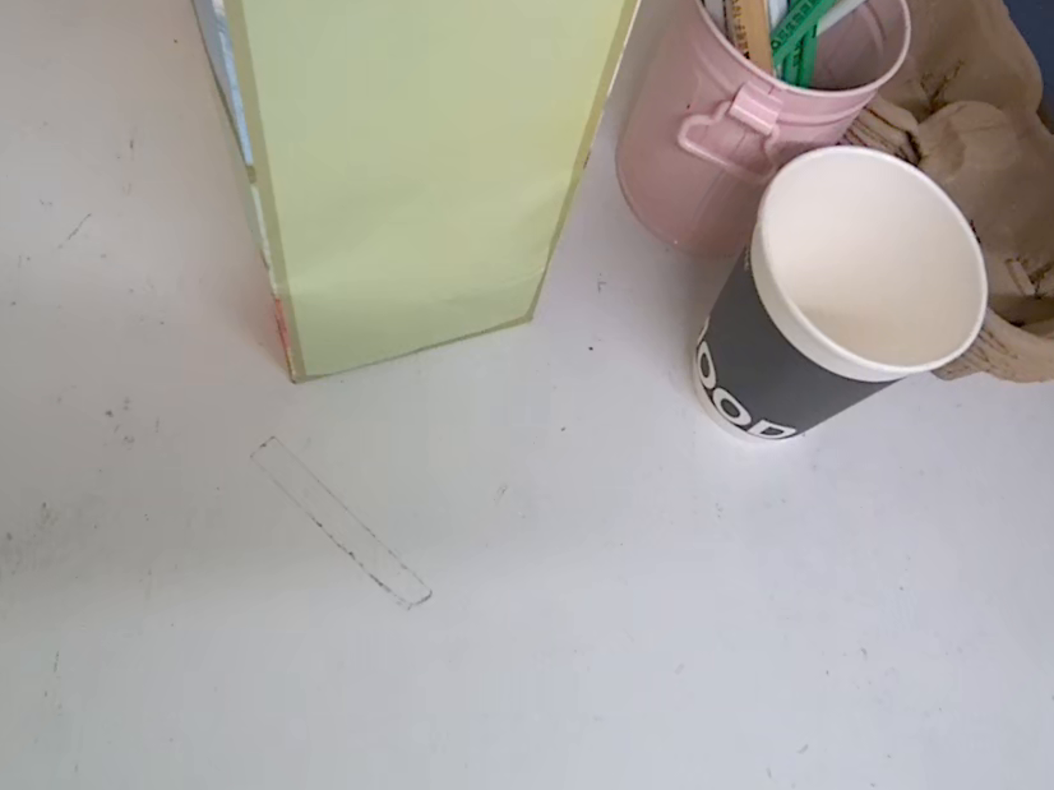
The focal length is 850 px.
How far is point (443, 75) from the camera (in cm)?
22.7
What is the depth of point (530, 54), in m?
0.23
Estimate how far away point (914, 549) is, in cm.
39.0
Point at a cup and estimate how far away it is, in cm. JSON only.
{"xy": [853, 292], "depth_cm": 30.6}
